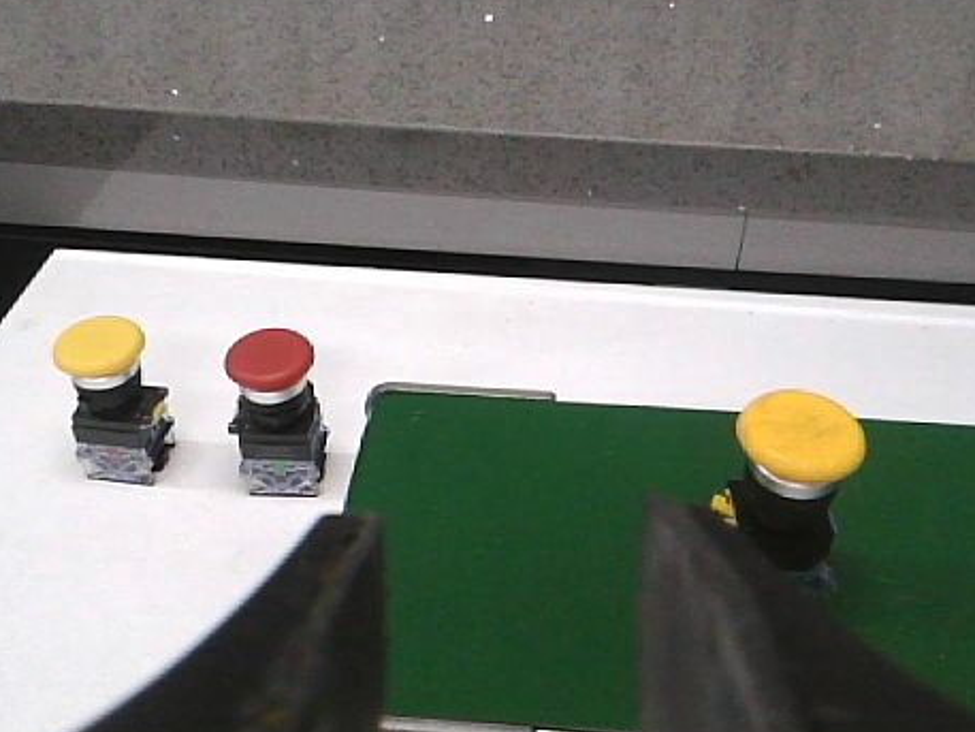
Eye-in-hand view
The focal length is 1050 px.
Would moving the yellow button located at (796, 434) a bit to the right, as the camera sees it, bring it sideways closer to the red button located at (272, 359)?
no

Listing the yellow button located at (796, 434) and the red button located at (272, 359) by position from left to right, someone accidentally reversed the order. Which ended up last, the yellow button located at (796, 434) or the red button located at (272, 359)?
the red button

